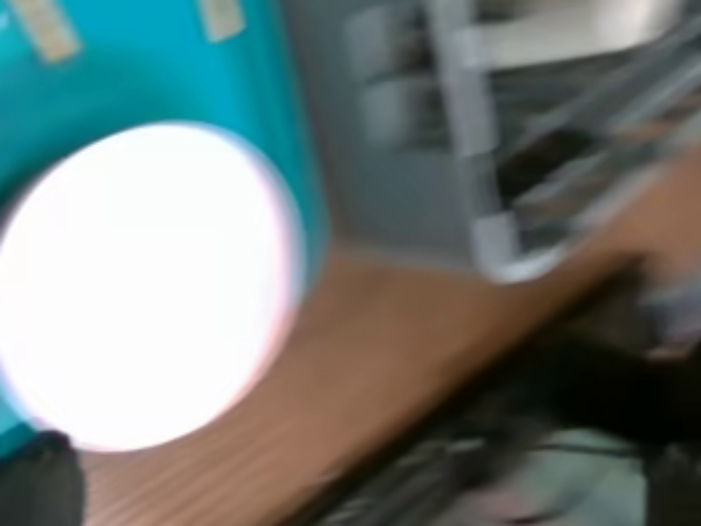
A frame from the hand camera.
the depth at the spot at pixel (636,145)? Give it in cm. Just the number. 42.3
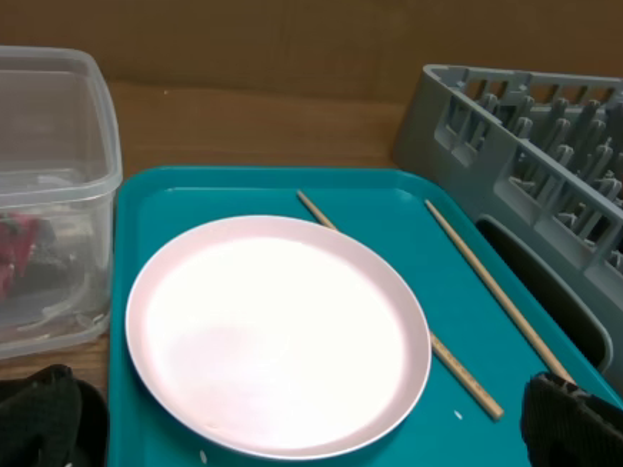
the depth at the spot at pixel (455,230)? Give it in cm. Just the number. 42.1
